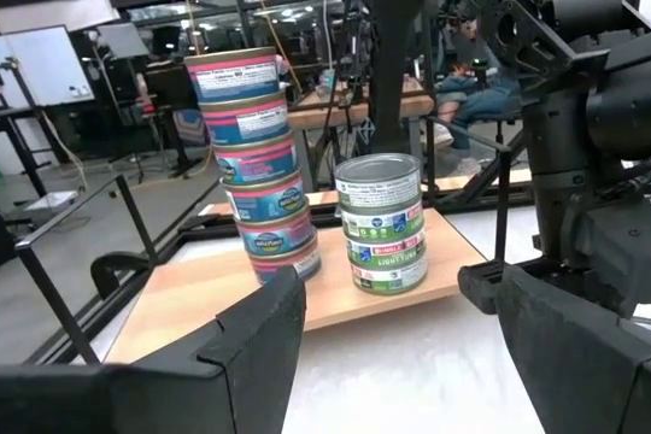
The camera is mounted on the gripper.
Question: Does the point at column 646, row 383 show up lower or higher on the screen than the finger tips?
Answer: In the picture, the point at column 646, row 383 appears lower than the finger tips.

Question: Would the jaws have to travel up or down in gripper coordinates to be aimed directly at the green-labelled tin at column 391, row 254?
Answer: The gripper should go down.

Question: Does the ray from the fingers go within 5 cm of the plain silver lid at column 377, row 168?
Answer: Yep.

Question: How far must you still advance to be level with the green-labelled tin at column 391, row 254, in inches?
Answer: Approx. 9.8 in.

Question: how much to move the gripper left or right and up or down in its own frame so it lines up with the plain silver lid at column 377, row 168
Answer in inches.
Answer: It's 0.1 in to the right and 1.0 in down.

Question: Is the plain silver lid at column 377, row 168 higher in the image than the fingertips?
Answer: Yep.

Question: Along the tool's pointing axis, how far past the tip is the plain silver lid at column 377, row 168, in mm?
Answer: It's 273 mm.

